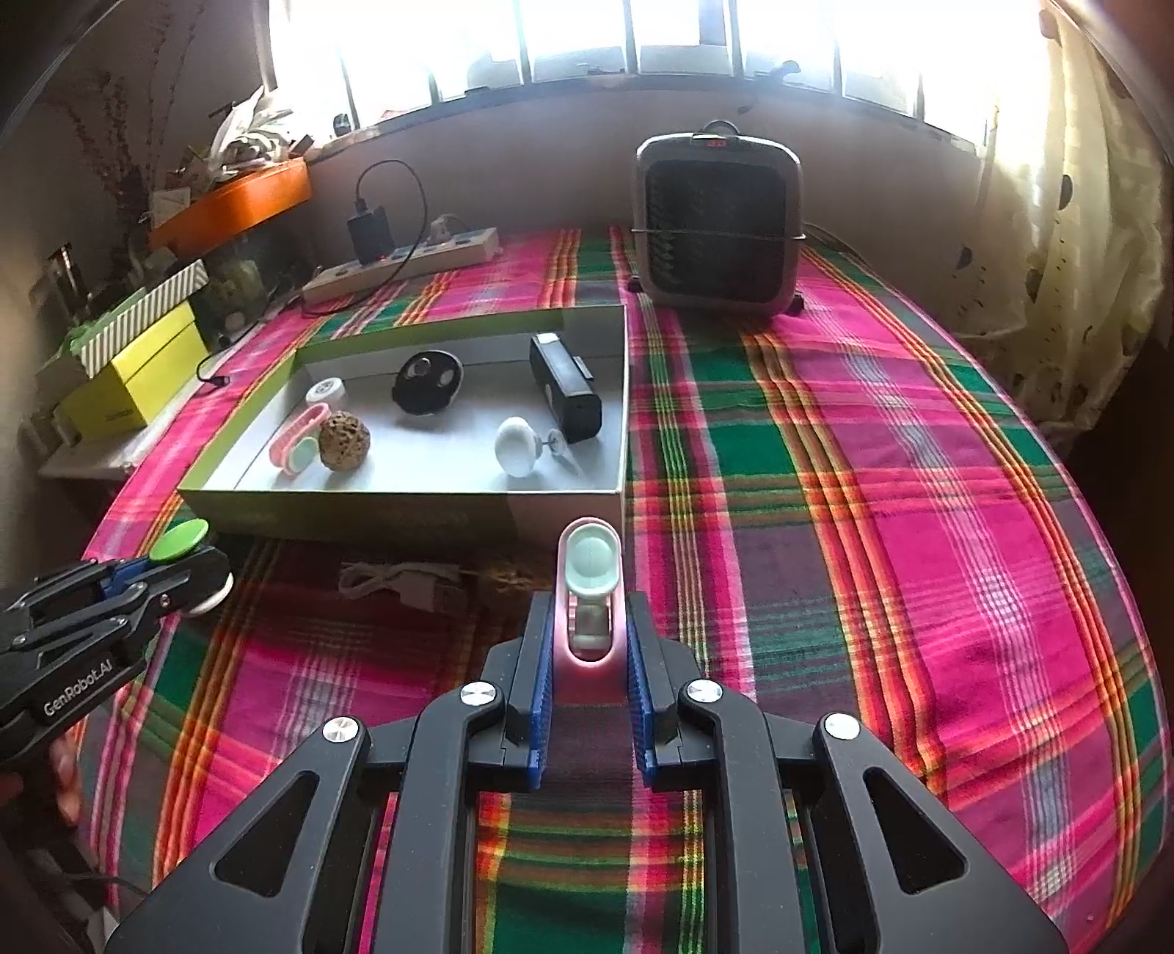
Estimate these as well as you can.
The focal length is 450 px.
If the camera rolled a half turn around its lens axis, which side of the image would the walnut at pixel <344, 439> be on, right or left?
Answer: Right
Which side, left or right, should the arm veer to avoid clipping the walnut at pixel <344, 439>?
Answer: Right
Moving straight from the camera at a steady speed, which of the walnut at pixel <344, 439> or the pink clip at pixel <588, 581> would be reached later?
Answer: The walnut
